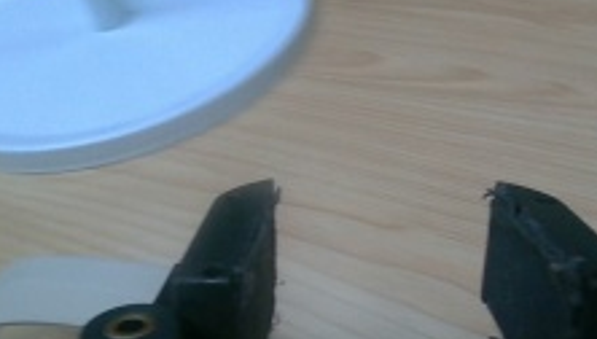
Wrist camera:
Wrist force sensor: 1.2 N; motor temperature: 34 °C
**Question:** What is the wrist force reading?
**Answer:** The wrist force sensor reads 1.2 N.

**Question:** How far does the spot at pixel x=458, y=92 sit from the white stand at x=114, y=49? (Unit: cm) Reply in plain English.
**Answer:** Just about 17.1 cm.

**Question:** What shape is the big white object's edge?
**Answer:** rounded, like a disc

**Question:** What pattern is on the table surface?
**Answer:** light wood grain

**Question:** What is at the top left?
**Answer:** a round white base with a post

